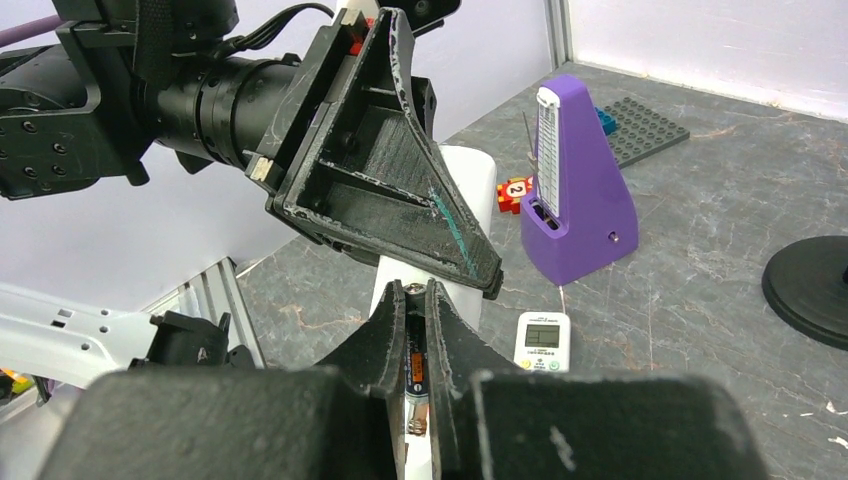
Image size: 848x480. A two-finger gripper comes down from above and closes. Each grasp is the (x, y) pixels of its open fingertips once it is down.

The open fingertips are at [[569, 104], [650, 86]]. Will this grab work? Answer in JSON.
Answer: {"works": false, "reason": "finger_hits_object"}

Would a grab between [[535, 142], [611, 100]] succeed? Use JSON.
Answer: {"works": true}

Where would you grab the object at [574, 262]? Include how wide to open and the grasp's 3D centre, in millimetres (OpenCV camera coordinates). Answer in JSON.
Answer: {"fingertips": [[528, 124], [608, 109]], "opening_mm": 68, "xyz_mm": [129, -110, 383]}

